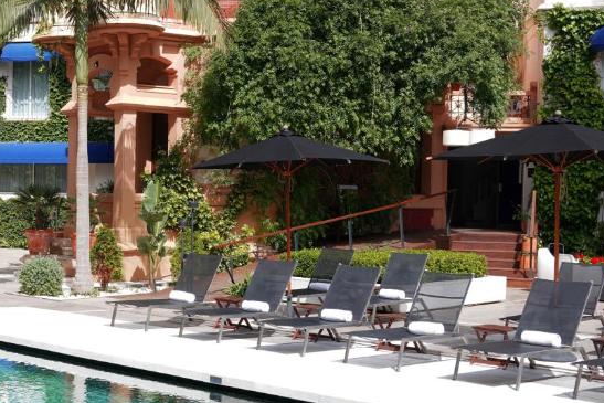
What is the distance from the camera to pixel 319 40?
2122 cm

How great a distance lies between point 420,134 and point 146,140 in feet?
22.4

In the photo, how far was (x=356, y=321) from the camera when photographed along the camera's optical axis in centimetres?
1307

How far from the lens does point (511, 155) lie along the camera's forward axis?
46.2 feet

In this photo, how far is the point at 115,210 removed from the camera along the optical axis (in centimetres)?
2220

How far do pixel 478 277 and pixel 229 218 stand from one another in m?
6.80

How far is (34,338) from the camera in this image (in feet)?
43.6

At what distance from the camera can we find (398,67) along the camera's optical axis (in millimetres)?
21548

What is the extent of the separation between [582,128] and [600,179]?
918 cm

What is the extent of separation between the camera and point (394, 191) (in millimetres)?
24453

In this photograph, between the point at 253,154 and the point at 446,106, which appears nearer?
the point at 253,154

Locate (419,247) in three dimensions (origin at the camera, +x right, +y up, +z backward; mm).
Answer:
(2378, -937, -21135)

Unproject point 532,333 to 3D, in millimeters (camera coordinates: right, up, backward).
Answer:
(2402, -1376, -10962)

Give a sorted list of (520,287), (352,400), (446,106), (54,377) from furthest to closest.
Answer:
(446,106) → (520,287) → (54,377) → (352,400)

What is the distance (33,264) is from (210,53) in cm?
590

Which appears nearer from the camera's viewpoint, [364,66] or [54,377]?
[54,377]

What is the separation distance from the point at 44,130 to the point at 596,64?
1645 centimetres

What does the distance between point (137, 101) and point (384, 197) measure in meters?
6.35

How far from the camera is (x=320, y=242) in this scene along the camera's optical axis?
22.5 metres

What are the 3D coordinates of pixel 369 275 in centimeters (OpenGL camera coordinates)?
(85, -94, -1317)

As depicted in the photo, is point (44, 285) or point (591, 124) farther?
point (591, 124)

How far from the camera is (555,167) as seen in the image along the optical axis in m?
14.8

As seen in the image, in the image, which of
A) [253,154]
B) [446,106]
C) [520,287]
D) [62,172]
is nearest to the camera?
[253,154]
